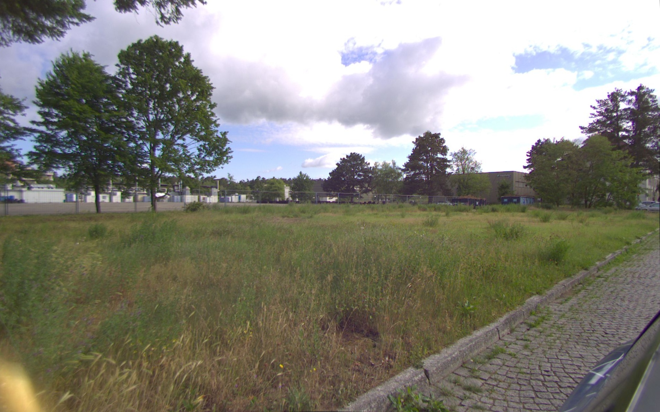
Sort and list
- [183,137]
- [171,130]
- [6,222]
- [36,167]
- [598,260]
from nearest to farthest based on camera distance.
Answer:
1. [598,260]
2. [6,222]
3. [36,167]
4. [171,130]
5. [183,137]

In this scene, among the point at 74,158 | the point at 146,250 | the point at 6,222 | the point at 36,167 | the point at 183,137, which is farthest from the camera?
the point at 183,137

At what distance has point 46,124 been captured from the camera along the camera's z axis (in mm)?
19732

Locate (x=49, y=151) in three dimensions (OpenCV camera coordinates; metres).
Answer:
(-16.14, -2.85, 19.97)

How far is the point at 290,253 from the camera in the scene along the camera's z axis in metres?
6.80

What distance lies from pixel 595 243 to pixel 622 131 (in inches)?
2450

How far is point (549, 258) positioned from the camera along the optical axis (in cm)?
741

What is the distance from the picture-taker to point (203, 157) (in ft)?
83.0

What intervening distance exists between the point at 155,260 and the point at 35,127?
20229mm

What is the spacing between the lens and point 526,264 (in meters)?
6.80

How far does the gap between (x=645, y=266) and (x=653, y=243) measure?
21.7 feet

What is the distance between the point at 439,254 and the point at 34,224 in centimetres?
1683

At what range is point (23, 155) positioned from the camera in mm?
19847

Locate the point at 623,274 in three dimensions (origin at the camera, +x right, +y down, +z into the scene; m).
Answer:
(6.17, 1.45, 7.08)

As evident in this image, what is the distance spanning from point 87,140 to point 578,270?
75.6 ft

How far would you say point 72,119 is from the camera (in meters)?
19.0

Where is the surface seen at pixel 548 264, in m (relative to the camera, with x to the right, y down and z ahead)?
(4.48, 1.21, 6.86)

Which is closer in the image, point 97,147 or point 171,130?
point 97,147

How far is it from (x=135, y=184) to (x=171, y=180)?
2565 mm

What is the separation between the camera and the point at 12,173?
19.2 metres

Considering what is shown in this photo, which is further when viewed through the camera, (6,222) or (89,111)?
(89,111)

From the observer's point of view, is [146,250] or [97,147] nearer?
[146,250]

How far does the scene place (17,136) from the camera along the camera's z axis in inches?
739
